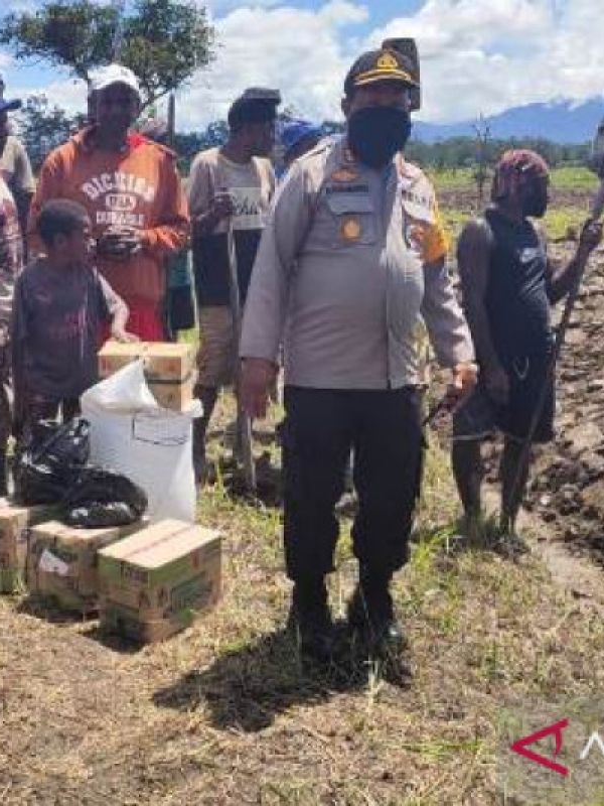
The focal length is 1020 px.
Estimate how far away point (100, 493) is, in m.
4.465
